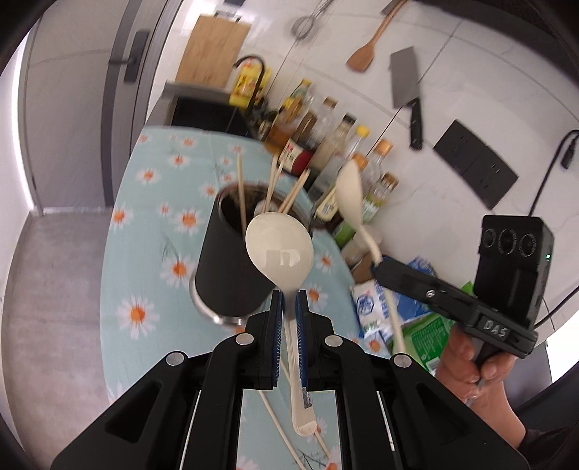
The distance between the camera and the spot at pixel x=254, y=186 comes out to 9.8 inches.
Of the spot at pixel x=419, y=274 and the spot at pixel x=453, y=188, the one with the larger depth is the spot at pixel x=453, y=188.
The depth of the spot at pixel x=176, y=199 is 15.5 inches.
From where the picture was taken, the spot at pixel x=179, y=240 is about 13.4 inches away.
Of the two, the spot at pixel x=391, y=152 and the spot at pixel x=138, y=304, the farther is the spot at pixel x=391, y=152.
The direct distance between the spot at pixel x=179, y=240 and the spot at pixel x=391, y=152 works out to 18.8 inches.
